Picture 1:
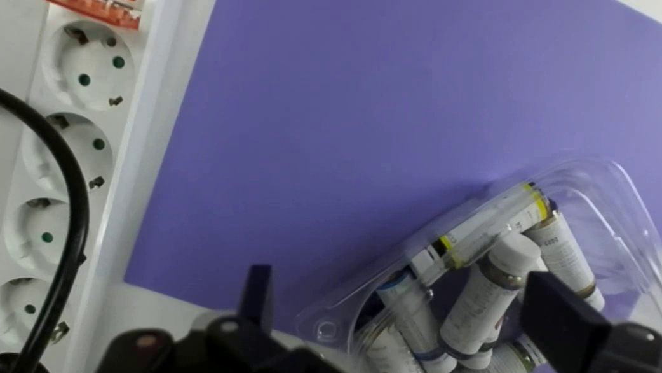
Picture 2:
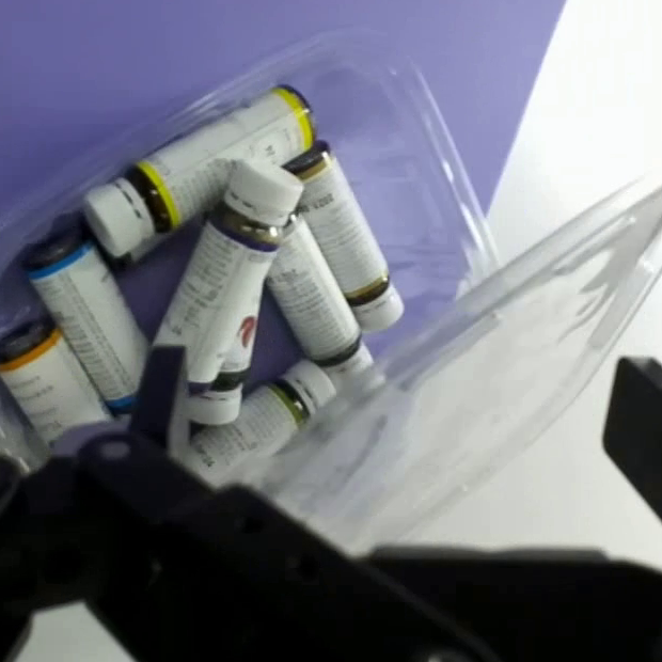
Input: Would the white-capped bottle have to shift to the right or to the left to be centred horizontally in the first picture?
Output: Left
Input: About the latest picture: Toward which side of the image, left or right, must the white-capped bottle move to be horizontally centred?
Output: Right
